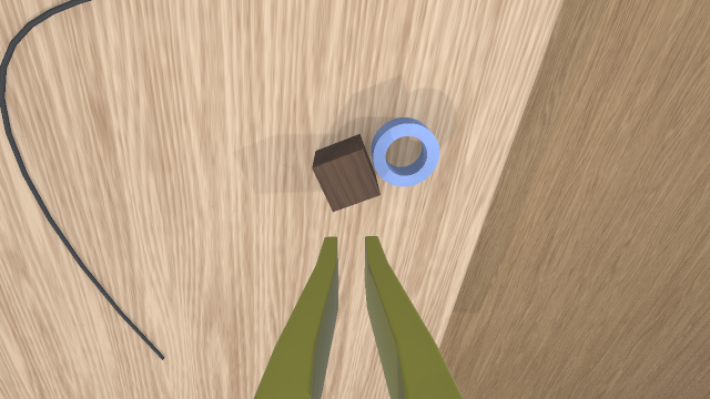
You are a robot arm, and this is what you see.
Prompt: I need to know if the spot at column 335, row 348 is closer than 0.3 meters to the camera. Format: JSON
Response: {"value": false}

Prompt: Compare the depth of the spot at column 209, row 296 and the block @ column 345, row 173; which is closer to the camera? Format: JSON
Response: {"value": "block @ column 345, row 173"}

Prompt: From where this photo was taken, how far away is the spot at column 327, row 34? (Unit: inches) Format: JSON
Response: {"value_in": 9.2}

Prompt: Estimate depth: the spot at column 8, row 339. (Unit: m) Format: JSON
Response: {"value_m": 0.349}

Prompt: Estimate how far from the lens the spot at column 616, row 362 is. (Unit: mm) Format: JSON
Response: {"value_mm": 1813}

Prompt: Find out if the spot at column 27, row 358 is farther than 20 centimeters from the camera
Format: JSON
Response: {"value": true}

